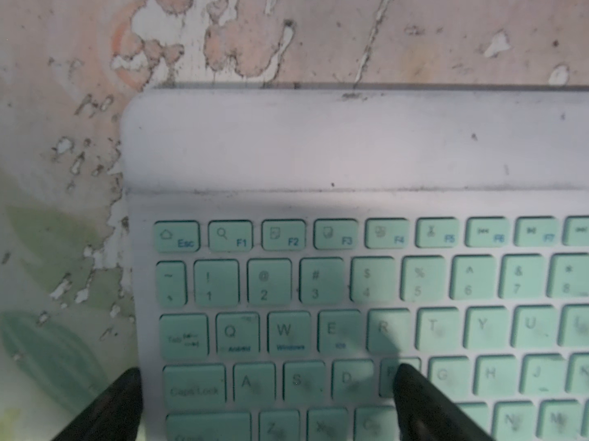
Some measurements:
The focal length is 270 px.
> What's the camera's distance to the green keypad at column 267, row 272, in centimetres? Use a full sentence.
The camera is separated from the green keypad at column 267, row 272 by 8.5 centimetres.
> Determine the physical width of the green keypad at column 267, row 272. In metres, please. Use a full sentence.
The width across the green keypad at column 267, row 272 works out to 0.013 metres.
